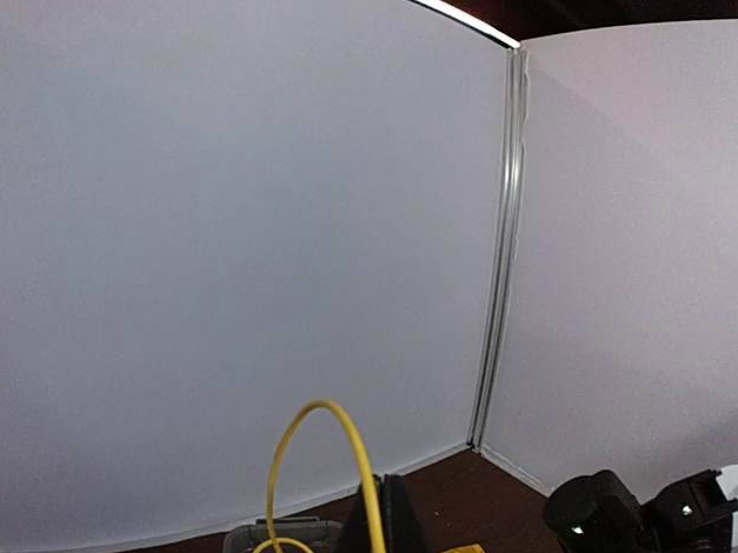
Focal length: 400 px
Camera-to-point at (153, 111) range?

approximately 44.2 centimeters

Range to the point at (493, 533)?

approximately 58.7 centimeters

The point at (153, 111) and the point at (285, 364): distance?

approximately 42.7 centimeters

